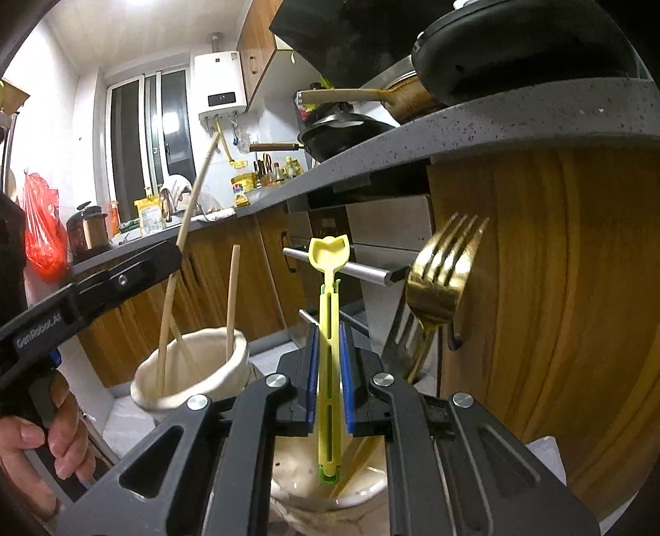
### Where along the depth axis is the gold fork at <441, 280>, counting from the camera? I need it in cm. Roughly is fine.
10 cm

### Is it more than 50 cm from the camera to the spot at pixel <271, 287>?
yes

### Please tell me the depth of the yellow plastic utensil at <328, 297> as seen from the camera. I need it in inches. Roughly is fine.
5 in

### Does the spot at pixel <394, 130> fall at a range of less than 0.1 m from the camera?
no

